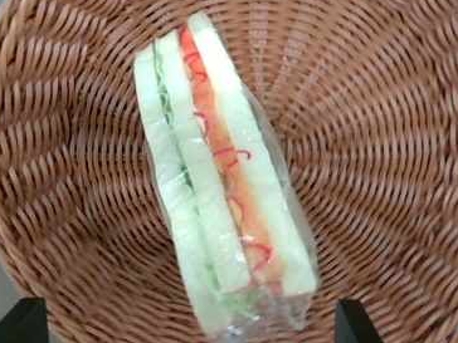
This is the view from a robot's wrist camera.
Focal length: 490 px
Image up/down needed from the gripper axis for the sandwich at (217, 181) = up
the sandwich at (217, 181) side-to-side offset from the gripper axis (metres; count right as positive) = 0.007
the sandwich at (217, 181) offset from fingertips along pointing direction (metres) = 0.044
